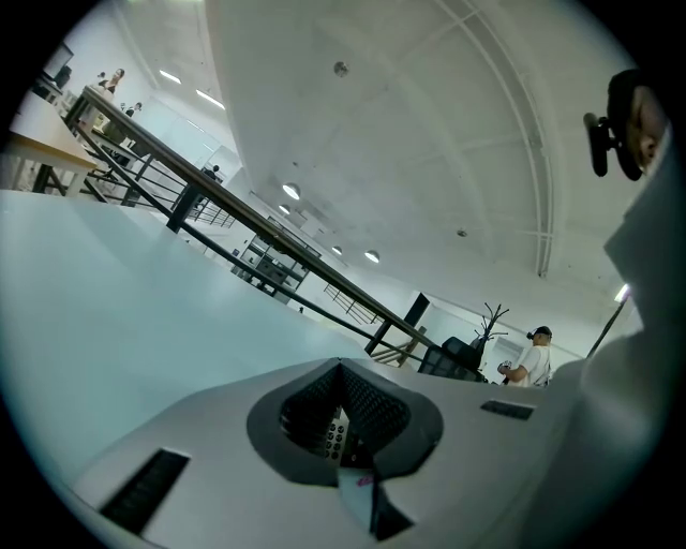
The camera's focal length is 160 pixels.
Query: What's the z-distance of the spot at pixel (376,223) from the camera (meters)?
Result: 4.73 m
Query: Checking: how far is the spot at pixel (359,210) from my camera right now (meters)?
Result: 4.65 m
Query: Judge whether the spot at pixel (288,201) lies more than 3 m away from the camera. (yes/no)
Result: yes
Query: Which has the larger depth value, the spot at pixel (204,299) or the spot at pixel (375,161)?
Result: the spot at pixel (375,161)
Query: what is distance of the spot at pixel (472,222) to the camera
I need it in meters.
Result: 2.69 m
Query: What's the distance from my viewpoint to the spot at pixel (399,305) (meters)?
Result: 4.93 m
